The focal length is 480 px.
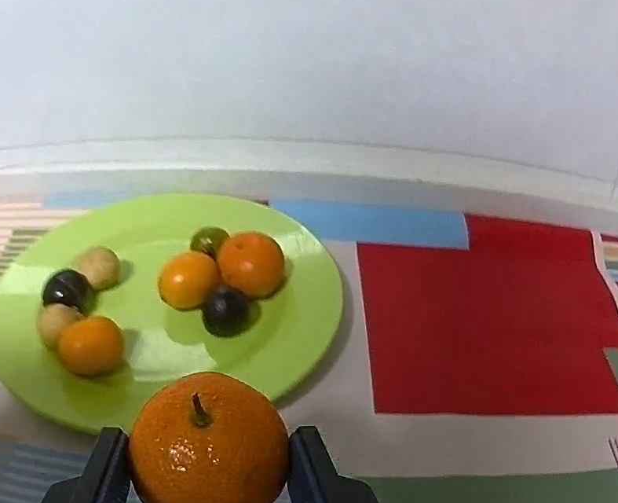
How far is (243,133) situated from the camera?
0.36m

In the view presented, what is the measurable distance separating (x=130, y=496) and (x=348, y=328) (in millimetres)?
157

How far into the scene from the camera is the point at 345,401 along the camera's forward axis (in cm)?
24.2

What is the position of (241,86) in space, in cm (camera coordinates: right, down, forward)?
(-4.6, -12.3, 34.2)

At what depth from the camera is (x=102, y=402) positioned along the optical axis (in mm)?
211

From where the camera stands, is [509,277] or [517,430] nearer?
[517,430]

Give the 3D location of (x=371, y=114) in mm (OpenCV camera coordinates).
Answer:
(49, -103, 356)

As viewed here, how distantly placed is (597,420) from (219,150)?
326 millimetres

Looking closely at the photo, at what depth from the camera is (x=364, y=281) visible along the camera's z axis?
32.4 centimetres

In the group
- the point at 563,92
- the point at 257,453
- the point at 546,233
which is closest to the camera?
the point at 257,453

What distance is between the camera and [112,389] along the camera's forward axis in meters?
0.22

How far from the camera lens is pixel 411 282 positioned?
0.33 meters

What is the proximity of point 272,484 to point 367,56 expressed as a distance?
0.998ft

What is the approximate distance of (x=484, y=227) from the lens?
37.2 cm

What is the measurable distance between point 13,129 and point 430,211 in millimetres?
353

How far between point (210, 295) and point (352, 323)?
0.09 meters

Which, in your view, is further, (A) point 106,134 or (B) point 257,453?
(A) point 106,134

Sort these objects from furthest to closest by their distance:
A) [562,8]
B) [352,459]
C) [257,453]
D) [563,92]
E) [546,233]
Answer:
[546,233], [563,92], [562,8], [352,459], [257,453]

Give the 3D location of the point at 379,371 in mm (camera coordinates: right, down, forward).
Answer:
(40, 65, 261)

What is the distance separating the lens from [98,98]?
0.34 meters

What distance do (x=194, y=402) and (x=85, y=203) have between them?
31.3 centimetres

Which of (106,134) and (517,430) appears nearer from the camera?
(517,430)

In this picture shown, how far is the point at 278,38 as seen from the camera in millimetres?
322
